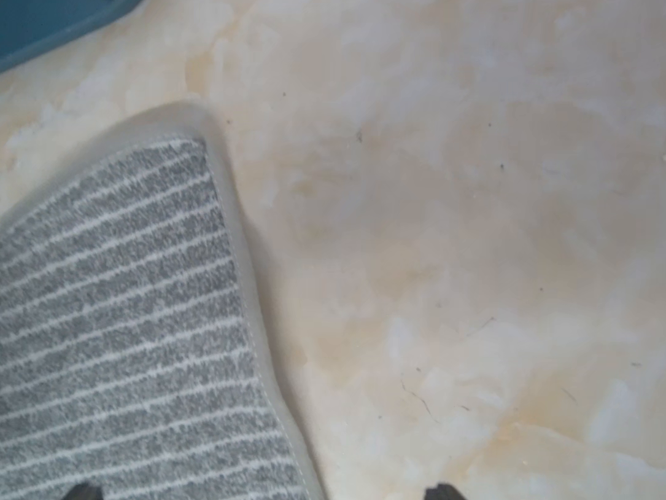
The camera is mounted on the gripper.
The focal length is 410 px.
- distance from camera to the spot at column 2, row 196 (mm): 198
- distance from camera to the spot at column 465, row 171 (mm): 179
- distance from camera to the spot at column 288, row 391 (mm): 182
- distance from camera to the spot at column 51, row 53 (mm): 197
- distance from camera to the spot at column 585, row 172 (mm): 175
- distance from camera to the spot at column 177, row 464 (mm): 185
